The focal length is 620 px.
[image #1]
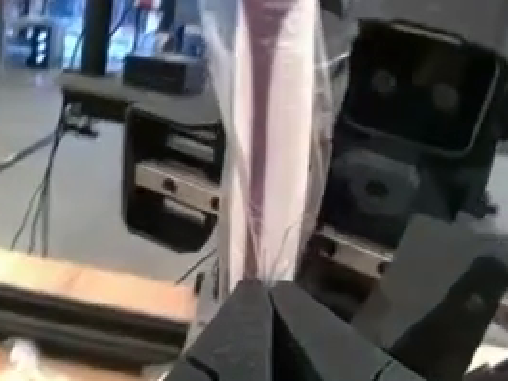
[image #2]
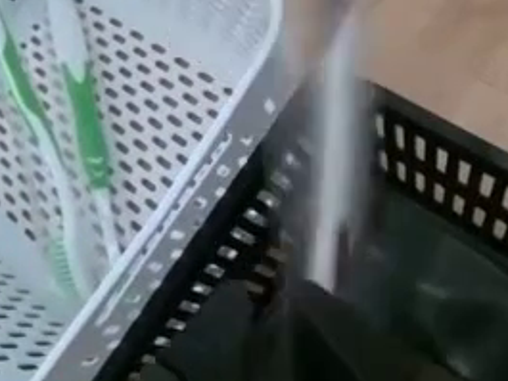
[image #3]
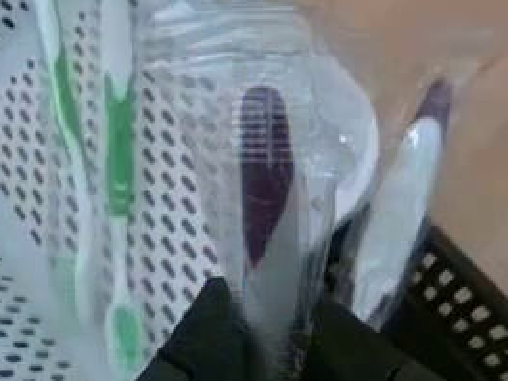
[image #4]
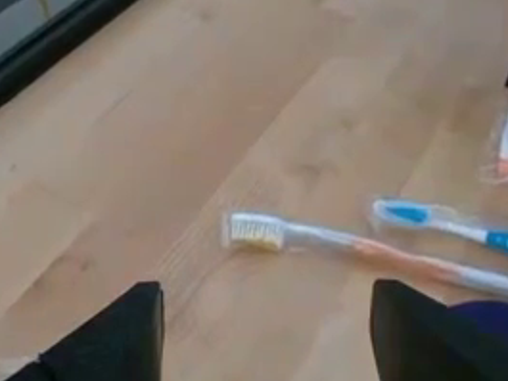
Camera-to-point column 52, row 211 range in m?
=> 0.350 meters
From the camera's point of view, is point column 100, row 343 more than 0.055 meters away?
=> Yes
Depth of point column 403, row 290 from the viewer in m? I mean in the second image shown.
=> 0.209 meters
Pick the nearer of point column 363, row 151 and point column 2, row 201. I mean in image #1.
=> Point column 363, row 151
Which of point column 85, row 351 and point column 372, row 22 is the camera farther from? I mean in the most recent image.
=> Point column 372, row 22
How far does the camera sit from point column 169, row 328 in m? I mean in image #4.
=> 0.311 meters
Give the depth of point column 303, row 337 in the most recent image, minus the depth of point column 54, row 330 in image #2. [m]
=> 0.083 meters
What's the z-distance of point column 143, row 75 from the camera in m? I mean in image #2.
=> 0.265 meters
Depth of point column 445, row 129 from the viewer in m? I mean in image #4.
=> 0.419 meters
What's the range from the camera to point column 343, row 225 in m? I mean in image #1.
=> 0.208 meters
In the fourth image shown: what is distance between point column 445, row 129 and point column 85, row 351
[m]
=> 0.378 meters
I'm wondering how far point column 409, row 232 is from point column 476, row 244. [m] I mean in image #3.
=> 0.066 meters
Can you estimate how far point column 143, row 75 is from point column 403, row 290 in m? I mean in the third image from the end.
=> 0.139 meters
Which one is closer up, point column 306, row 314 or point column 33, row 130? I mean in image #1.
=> Point column 306, row 314
